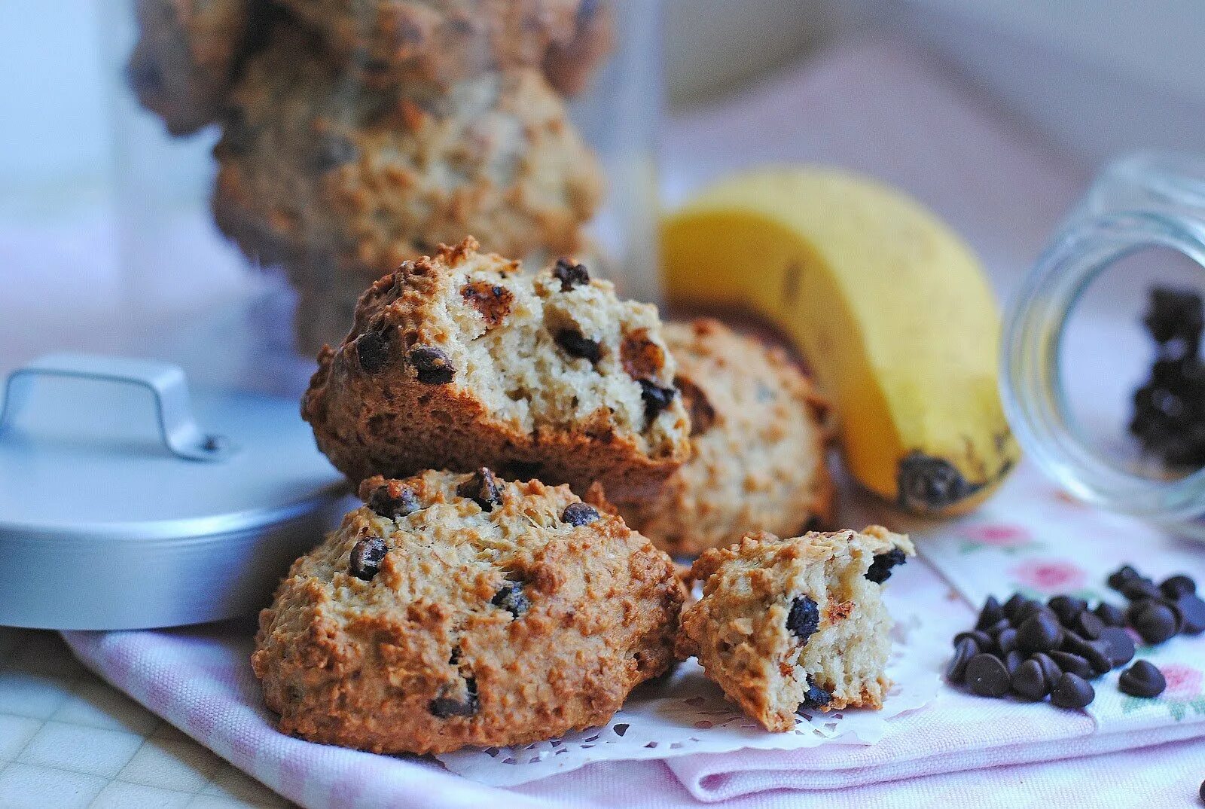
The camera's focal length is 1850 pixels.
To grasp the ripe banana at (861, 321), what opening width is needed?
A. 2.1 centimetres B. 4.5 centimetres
B
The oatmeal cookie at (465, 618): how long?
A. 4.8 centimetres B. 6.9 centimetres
B
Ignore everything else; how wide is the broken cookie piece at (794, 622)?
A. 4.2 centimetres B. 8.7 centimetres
A
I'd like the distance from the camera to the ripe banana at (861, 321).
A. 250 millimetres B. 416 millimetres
B
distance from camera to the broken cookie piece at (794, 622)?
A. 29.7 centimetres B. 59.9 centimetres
A
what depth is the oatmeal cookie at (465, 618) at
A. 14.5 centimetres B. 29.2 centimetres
B
